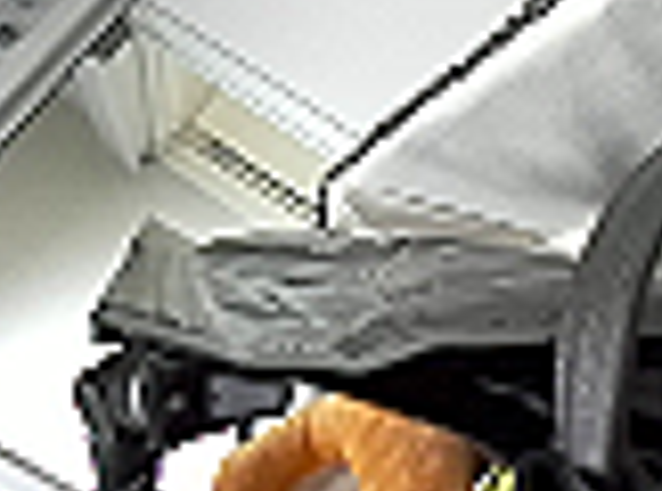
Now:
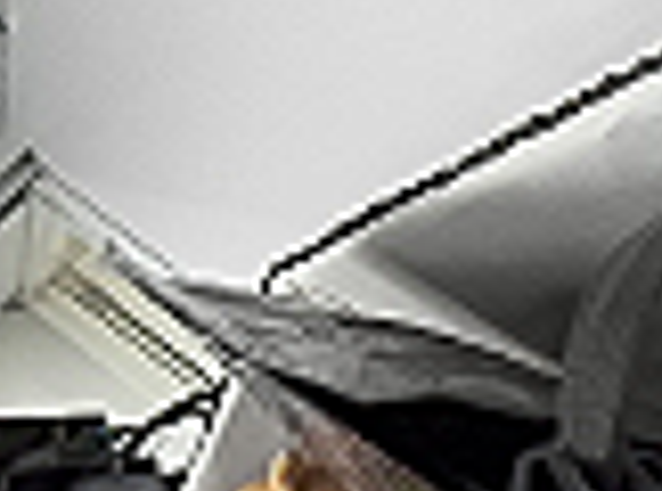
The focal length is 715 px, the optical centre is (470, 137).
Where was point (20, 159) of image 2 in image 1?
out of view
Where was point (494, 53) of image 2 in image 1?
out of view
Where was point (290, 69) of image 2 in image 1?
out of view
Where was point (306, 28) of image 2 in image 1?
out of view
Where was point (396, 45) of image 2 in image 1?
out of view
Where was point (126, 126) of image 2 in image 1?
out of view
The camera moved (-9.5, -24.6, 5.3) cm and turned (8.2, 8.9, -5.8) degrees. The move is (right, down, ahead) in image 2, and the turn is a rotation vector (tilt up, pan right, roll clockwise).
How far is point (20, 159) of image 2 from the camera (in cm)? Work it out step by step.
Same point in image 1: out of view, so can't triangulate
Estimated depth ~ 138.7 cm
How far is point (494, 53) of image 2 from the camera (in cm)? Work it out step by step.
Same point in image 1: out of view, so can't triangulate
Estimated depth ~ 65.3 cm
